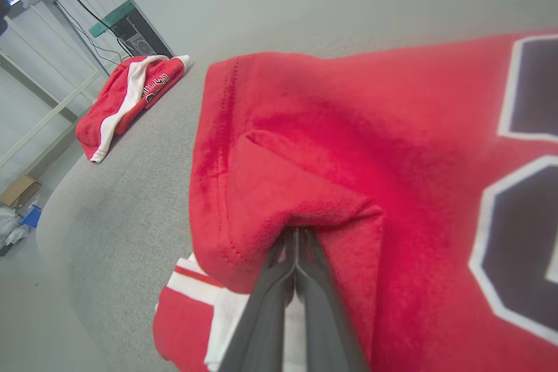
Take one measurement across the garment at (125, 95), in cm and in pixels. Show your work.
True size ~ 18.5 cm
Opposite edges: (80, 143), (164, 56)
Apparent size = sqrt((164 - 80)**2 + (143 - 56)**2) = 121 px
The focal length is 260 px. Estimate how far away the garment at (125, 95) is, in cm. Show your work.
Depth = focal length * true size / apparent size = 260 * 18.5 / 121 = 39.8 cm
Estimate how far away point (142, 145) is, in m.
0.28
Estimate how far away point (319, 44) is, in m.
0.23
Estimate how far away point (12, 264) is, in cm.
133.1
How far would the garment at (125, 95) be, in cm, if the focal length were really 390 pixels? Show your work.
Depth = focal length * true size / apparent size = 390 * 18.5 / 121 = 59.6 cm
